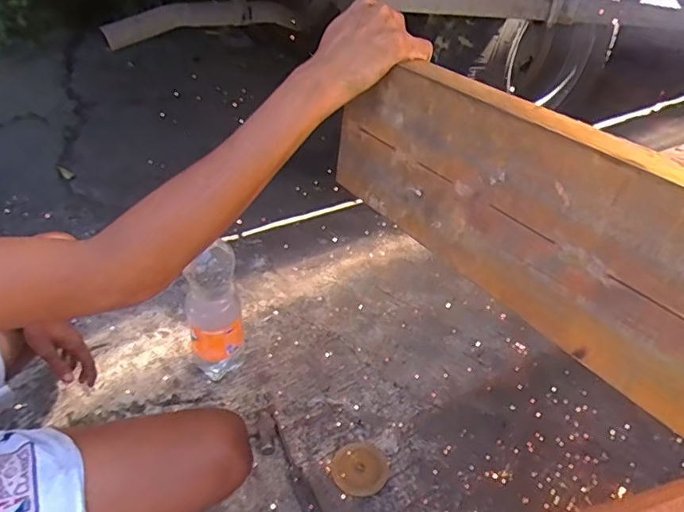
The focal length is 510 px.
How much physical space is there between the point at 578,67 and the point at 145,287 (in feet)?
6.087

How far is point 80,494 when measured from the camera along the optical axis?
54.9 cm

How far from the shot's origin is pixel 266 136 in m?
0.450

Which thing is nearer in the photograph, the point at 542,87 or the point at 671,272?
the point at 671,272

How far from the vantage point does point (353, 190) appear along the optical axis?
55.0 cm

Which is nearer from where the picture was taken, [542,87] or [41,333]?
[41,333]

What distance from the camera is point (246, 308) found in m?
1.165

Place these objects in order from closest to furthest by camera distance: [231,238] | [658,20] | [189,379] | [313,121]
[313,121]
[189,379]
[231,238]
[658,20]

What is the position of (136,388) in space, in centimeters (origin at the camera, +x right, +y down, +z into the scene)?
(-39.9, 25.7, 98.9)

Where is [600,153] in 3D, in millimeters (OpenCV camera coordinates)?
(163, -65, 322)

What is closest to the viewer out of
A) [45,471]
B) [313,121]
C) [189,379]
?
[313,121]

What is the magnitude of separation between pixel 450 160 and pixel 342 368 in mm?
713

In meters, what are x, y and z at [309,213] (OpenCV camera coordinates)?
(-0.095, -0.123, 1.474)

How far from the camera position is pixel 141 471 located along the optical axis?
1.896ft

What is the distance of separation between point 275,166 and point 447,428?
0.687 meters

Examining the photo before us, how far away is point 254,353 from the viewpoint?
3.564ft

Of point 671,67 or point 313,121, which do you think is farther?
point 671,67

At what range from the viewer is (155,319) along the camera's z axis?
1133 millimetres

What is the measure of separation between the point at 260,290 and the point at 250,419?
13.78 inches

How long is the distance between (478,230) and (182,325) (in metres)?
0.846

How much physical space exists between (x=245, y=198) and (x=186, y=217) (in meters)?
0.055

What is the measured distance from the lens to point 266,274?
129.4 cm

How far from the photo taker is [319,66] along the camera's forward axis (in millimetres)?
459
